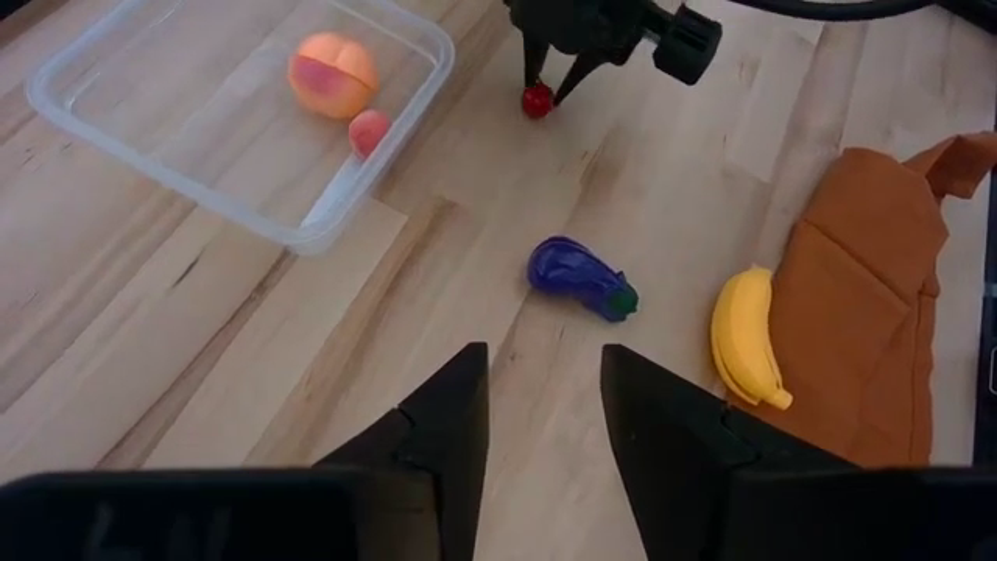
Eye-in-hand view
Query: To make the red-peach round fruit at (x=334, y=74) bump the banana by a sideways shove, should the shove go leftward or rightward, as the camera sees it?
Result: rightward
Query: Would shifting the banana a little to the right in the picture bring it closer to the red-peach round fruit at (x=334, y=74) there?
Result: no
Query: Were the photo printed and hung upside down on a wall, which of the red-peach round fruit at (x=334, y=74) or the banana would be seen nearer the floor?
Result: the red-peach round fruit
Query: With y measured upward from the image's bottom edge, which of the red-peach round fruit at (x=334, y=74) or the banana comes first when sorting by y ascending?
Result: the banana
